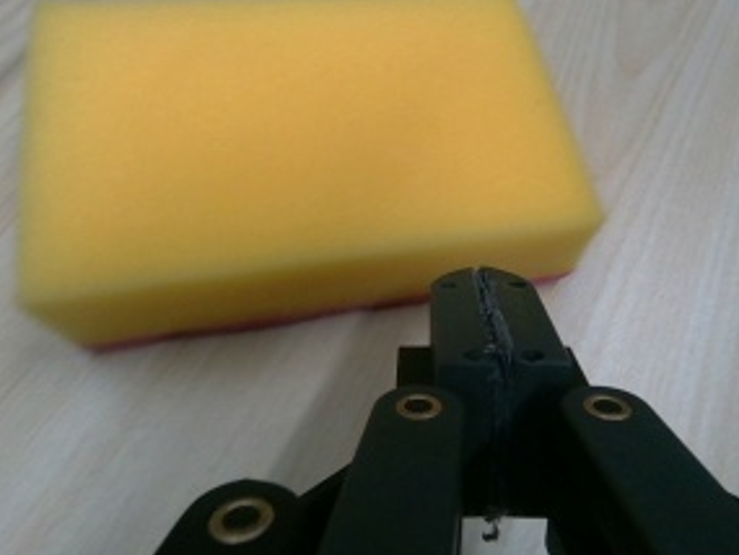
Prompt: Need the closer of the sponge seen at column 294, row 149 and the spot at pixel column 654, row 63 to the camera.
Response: the sponge seen at column 294, row 149

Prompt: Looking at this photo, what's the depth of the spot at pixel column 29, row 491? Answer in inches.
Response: 4.5 inches

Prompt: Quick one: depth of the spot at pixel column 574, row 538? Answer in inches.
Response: 2.7 inches

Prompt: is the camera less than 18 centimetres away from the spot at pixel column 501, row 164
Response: yes

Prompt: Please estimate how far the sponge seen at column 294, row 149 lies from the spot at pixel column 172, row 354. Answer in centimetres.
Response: 5.2 centimetres

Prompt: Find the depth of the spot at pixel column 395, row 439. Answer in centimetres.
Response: 6.5 centimetres

